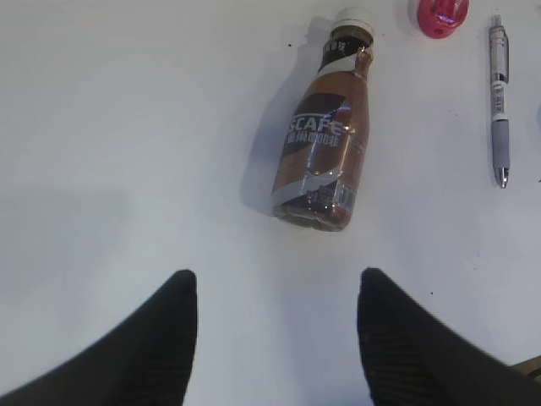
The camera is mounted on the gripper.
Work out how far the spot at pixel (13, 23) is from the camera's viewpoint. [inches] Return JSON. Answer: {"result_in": 12.7}
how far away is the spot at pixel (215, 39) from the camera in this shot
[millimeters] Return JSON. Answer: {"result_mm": 337}
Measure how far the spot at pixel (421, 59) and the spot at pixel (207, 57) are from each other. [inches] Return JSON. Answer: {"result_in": 7.0}
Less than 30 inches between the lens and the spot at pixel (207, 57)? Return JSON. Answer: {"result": true}
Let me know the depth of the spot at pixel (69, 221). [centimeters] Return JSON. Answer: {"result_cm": 30.5}
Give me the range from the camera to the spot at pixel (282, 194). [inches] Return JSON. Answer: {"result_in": 10.8}
